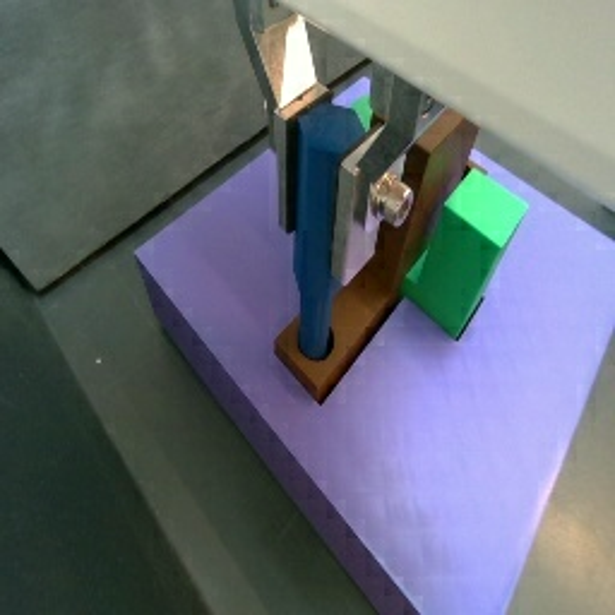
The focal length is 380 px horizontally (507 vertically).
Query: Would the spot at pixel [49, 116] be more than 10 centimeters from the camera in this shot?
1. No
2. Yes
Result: 2.
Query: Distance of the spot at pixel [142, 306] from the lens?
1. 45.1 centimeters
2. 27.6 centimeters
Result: 2.
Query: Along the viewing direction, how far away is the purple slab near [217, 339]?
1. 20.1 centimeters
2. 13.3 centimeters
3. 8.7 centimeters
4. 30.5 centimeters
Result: 1.
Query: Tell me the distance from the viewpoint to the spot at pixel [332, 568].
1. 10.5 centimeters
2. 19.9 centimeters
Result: 2.
